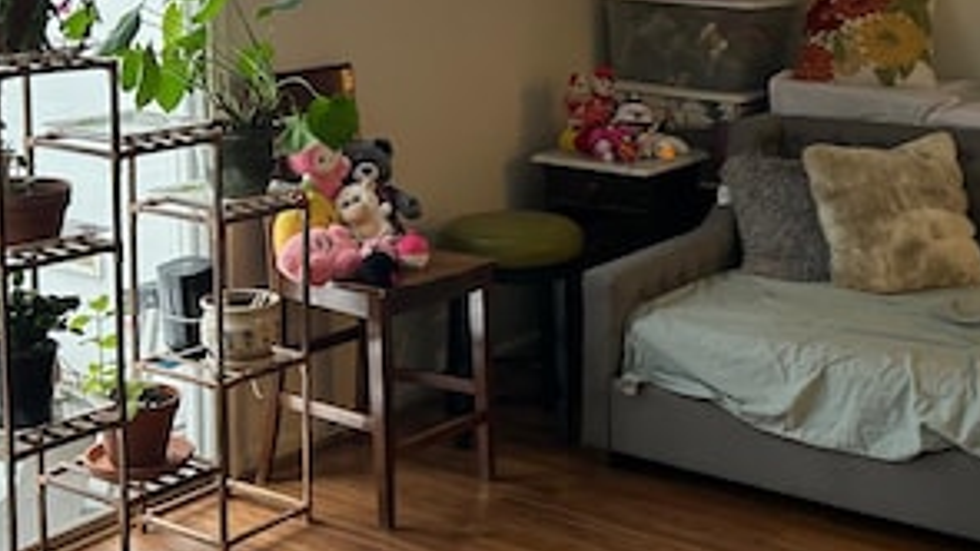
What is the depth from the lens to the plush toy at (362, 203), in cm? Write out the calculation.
Edges: (367, 160), (367, 245)
True span across the view: about 21.7 cm
Span in pixels = 245 - 160 = 85 px
Focal length: about 1540 px
Depth = focal length * true span / span in pixels = 1540 * 21.7 / 85 = 393.2 cm
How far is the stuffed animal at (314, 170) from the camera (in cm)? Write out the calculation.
Edges: (287, 157), (347, 183)
True span across the view: about 16.4 cm
Span in pixels = sqrt((347 - 287)^2 + (183 - 157)^2) = 65 px
Depth = focal length * true span / span in pixels = 1540 * 16.4 / 65 = 388.6 cm
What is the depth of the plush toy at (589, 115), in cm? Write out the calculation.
Edges: (595, 70), (595, 157)
True span across the view: about 28.7 cm
Span in pixels = 157 - 70 = 87 px
Depth = focal length * true span / span in pixels = 1540 * 28.7 / 87 = 508.0 cm
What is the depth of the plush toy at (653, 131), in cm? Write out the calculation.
Edges: (620, 101), (676, 159)
True span across the view: about 26.2 cm
Span in pixels = sqrt((676 - 620)^2 + (159 - 101)^2) = 81 px
Depth = focal length * true span / span in pixels = 1540 * 26.2 / 81 = 498.1 cm
